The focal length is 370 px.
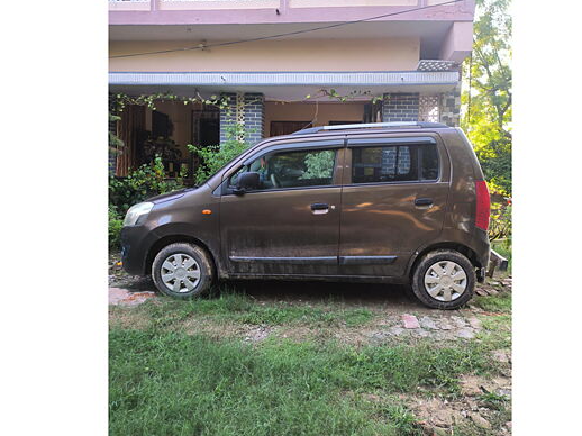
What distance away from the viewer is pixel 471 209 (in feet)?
8.21

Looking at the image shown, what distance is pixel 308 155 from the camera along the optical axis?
2794mm

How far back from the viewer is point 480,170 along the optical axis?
8.04ft

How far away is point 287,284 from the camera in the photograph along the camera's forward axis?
3.00m

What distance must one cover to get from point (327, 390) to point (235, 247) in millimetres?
1401

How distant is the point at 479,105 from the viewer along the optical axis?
2109 millimetres

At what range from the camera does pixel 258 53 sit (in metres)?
4.43

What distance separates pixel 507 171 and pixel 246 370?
1.77 m

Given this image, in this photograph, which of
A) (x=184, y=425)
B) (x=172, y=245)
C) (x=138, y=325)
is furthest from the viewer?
(x=172, y=245)

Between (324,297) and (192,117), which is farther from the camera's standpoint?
(192,117)

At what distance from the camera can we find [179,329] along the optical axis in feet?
7.91

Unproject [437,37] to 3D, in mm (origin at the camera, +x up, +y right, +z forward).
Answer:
(1739, 1413, 3388)

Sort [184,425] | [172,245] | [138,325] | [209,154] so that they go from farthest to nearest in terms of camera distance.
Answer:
1. [209,154]
2. [172,245]
3. [138,325]
4. [184,425]

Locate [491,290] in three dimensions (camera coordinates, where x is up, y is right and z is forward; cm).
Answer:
(-52, 143, 256)

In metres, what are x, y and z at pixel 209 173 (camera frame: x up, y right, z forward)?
(0.40, -0.73, 3.33)

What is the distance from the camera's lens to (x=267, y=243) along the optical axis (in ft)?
9.09

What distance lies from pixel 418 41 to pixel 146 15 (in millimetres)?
2847

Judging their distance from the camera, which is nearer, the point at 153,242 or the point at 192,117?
the point at 153,242

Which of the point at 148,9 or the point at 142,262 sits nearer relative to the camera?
the point at 142,262

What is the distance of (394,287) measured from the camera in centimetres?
294

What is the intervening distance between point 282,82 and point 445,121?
6.66ft

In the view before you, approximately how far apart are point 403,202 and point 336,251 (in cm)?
60

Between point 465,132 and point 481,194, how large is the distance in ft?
1.54
